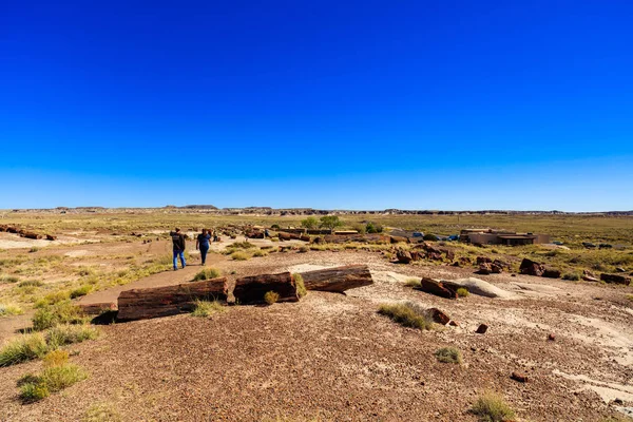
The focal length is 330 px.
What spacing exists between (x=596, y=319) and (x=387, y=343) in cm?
841

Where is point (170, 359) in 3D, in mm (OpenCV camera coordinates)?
(-3131, 3177, 7109)

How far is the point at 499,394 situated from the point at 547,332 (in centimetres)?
500

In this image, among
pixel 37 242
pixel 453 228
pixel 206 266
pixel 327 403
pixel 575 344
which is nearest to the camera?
pixel 327 403

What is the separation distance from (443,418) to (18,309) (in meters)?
13.8

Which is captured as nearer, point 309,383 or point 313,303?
point 309,383

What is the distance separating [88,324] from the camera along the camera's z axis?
9.45 metres

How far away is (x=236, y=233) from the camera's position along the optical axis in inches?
1826

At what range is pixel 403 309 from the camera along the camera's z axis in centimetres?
985

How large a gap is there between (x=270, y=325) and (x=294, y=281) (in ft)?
8.81

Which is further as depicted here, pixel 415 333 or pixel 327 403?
pixel 415 333

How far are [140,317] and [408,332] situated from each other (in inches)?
305

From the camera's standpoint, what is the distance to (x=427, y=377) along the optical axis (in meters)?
6.65

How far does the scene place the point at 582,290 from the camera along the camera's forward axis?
15.9m

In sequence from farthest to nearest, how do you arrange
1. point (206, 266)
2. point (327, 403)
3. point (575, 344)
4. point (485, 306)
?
point (206, 266) → point (485, 306) → point (575, 344) → point (327, 403)

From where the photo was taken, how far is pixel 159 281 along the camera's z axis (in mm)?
15742

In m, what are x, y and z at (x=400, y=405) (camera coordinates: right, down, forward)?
(1.42, 3.30, 5.62)

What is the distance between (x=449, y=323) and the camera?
9961mm

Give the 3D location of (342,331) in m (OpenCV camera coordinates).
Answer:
(0.69, 3.22, 8.85)

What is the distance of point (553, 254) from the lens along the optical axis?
30922mm

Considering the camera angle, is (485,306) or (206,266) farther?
(206,266)

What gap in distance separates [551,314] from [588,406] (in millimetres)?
6549

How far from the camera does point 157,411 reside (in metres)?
5.21
